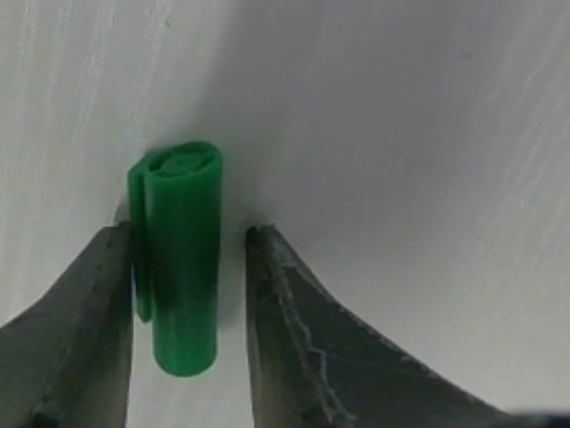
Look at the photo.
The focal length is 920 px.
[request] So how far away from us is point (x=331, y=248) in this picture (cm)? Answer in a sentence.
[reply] From the viewpoint of this photo, point (x=331, y=248) is 15 centimeters away.
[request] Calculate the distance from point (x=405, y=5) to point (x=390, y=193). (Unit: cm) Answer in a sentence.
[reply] Measured in 3D, the distance from point (x=405, y=5) to point (x=390, y=193) is 3 centimeters.
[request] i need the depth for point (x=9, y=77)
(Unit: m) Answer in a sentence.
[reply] Point (x=9, y=77) has a depth from the camera of 0.13 meters.
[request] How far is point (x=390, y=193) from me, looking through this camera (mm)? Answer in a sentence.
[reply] The distance between the lens and point (x=390, y=193) is 149 millimeters.
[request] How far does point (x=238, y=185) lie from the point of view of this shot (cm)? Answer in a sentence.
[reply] Seen from the camera, point (x=238, y=185) lies at a depth of 15 centimeters.
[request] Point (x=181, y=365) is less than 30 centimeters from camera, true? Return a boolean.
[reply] True
